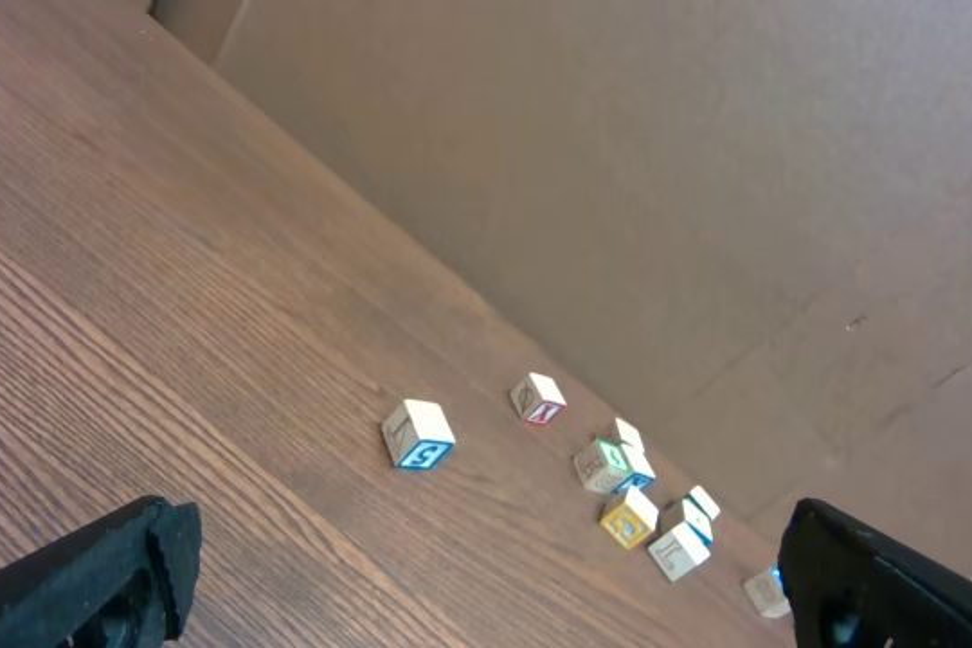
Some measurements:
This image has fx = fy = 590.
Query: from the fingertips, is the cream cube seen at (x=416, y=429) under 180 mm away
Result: no
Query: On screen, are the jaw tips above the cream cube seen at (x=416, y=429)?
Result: No.
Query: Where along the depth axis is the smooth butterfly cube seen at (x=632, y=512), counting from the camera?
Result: About 445 mm.
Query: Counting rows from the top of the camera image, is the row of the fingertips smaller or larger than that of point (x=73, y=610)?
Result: The row number is smaller for the fingertips.
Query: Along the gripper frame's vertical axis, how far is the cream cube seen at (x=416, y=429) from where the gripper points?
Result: It's 136 mm down in the gripper's frame.
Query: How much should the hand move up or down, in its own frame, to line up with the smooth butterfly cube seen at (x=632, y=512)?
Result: It's 251 mm down.
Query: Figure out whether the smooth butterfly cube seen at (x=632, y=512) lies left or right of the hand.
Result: Right, I think.
